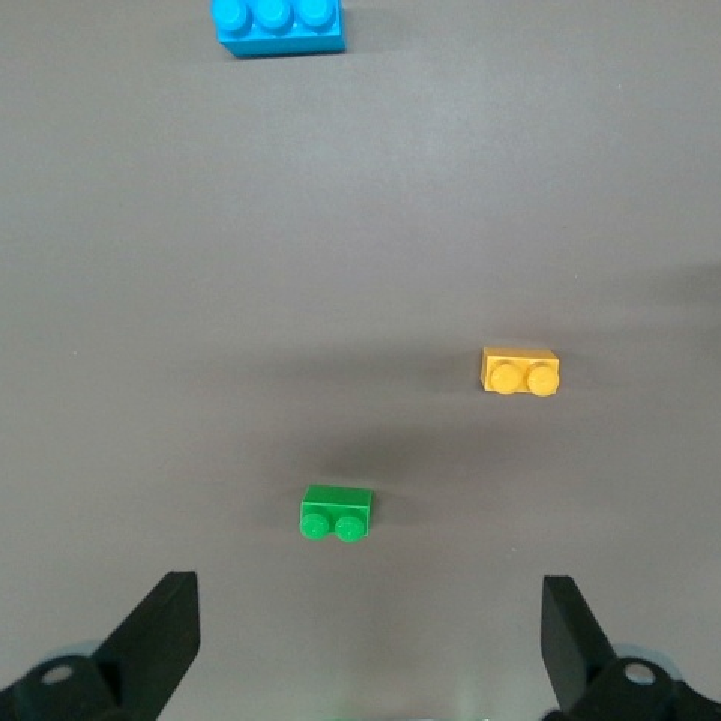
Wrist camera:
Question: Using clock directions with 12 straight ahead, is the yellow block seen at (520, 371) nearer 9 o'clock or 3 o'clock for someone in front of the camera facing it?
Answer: 9 o'clock

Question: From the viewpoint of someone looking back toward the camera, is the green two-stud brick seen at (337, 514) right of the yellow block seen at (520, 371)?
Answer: yes

